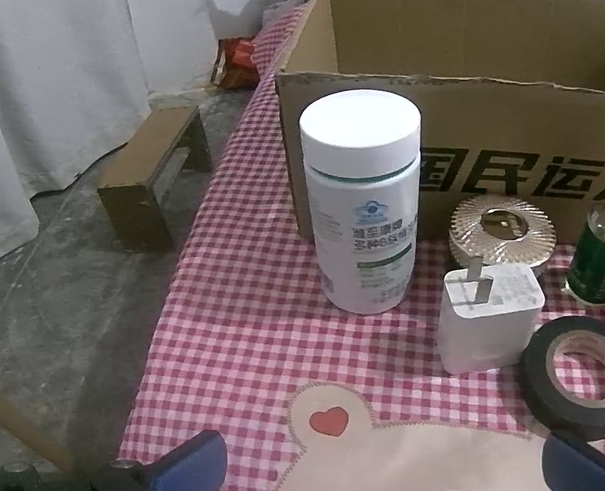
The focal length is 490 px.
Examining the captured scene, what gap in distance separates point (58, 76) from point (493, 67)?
127.4 centimetres

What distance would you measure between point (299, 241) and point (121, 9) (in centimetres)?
146.3

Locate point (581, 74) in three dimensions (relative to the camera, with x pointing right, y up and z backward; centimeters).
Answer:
(24.7, 16.9, -38.6)

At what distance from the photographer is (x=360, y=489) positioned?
0.19 metres

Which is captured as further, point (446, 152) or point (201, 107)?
point (201, 107)

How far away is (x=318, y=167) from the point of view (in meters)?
0.20

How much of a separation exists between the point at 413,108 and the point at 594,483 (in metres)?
0.16

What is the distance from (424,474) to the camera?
0.19 meters

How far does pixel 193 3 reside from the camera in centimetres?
142.6

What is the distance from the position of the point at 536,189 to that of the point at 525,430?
0.426 ft

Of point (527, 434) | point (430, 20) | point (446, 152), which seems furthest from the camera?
point (430, 20)

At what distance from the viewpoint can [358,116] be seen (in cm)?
20.2

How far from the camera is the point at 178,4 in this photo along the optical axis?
1.43 meters

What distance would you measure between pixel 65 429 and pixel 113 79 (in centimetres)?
107.9

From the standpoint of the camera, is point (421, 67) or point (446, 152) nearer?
point (446, 152)

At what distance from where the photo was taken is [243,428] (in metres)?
0.22

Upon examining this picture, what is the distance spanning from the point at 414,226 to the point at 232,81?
1367 millimetres

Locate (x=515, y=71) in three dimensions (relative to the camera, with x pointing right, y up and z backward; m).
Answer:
(0.184, 0.165, -0.400)

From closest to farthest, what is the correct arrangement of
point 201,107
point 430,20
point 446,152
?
point 446,152 < point 430,20 < point 201,107

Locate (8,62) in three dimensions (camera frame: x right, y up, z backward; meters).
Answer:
(-0.797, 0.511, -1.089)

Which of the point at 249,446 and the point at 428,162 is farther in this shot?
the point at 428,162

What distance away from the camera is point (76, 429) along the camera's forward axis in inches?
30.19

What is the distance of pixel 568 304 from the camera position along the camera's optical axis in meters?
0.24
